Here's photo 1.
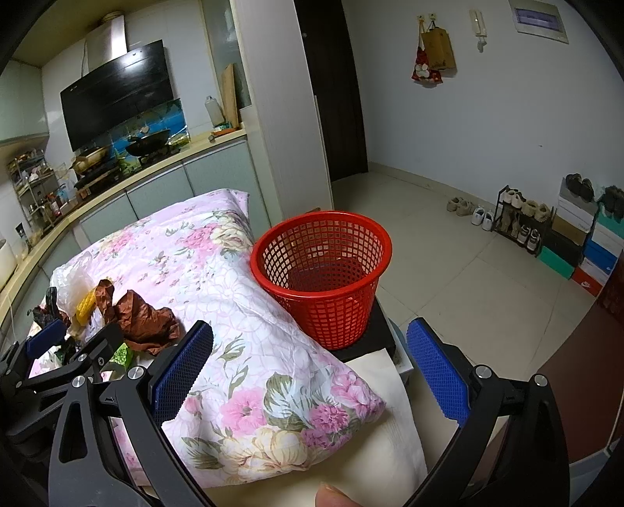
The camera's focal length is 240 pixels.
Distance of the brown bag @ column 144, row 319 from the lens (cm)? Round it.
19 cm
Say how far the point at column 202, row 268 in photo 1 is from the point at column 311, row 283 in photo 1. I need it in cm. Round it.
23 cm
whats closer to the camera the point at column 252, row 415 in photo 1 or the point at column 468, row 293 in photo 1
the point at column 252, row 415 in photo 1
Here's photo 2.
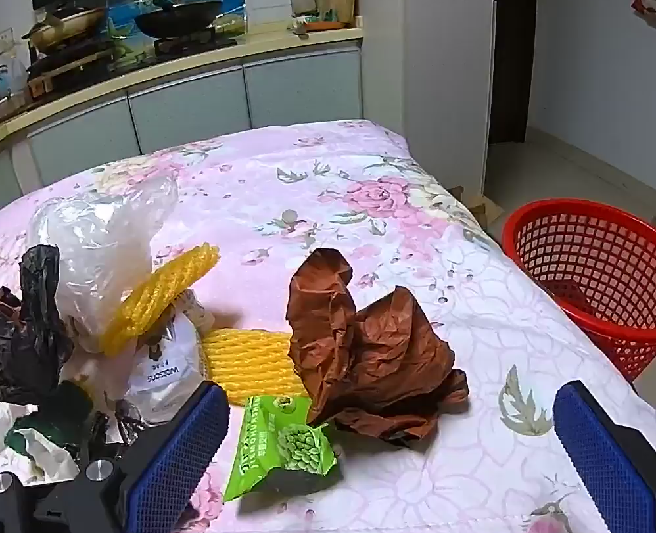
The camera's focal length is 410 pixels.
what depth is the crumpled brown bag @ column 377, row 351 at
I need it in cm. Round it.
16 cm
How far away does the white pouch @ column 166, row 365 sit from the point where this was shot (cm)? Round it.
20 cm
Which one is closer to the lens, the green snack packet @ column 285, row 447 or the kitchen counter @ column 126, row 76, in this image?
the green snack packet
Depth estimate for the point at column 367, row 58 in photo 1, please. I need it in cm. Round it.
162 cm
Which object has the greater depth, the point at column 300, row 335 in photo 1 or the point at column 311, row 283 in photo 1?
the point at column 311, row 283 in photo 1
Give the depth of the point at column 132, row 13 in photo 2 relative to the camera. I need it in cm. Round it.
128 cm
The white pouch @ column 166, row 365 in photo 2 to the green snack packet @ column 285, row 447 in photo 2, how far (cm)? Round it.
8 cm
